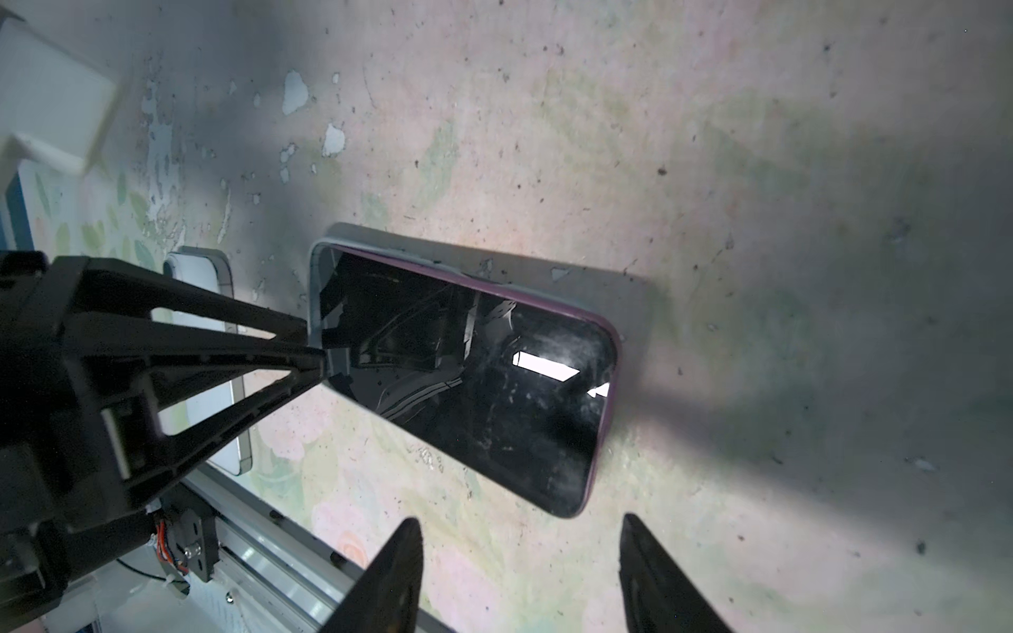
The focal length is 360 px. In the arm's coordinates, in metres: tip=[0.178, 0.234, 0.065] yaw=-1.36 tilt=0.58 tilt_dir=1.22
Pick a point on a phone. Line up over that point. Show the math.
Phone: pixel (487, 365)
Going straight down, the gripper lands at: (562, 466)
Offset right in the image ≈ -0.031 m
Offset up in the image ≈ 0.031 m
Image right, in the arm's axes = (cos(yaw), sin(yaw)) = (cos(-1.36), sin(-1.36)) = (0.209, -0.978)
Image up, in the arm's axes = (-sin(yaw), cos(yaw)) = (0.978, 0.209)
Move = offset right * image right + offset up * image up = -0.031 * (0.209, -0.978) + 0.031 * (0.978, 0.209) = (0.024, 0.037) m
New position = tip + move = (0.178, 0.234) + (0.024, 0.037) = (0.202, 0.271) m
Length of the move = sqrt(0.024^2 + 0.037^2) = 0.044 m
Lined up already (within 0.02 m)? 0.044 >= 0.02, so no
